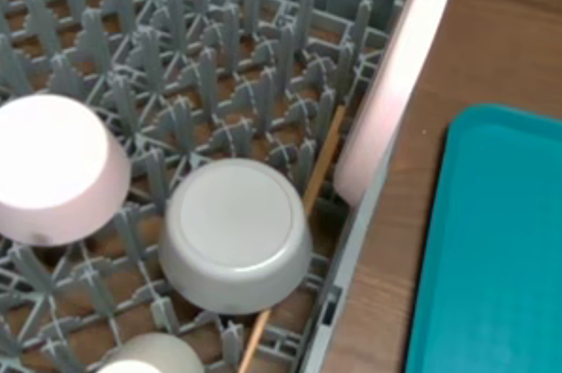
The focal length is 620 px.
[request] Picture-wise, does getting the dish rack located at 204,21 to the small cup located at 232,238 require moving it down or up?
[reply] Down
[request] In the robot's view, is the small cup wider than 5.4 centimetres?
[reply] Yep
